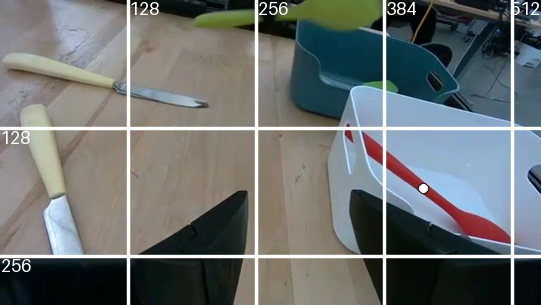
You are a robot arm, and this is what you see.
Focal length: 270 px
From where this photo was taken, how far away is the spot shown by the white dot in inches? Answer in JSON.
{"answer_in": 10.5}
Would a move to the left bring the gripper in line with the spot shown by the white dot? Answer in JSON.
{"answer": false}
